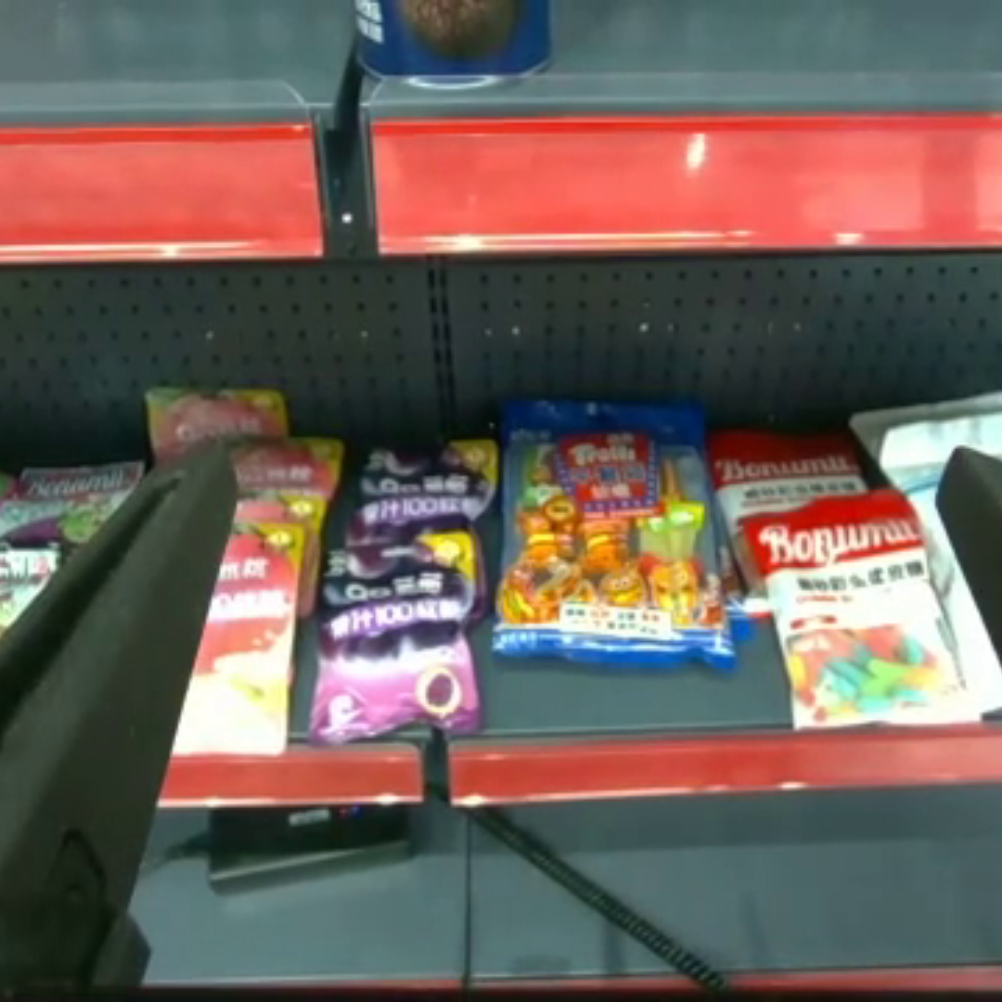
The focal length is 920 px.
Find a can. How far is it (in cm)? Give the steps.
Location: (460, 51)
Endpoints: (360, 43), (549, 43)
Size in pixels = 549 - 360 = 189 px
True size ≈ 6.0 cm
Depth = focal length × true size / size in pixels = 920 × 6.0 / 189 = 29.2 cm
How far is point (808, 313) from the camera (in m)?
0.71
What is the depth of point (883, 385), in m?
0.76
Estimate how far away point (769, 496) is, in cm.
69.0
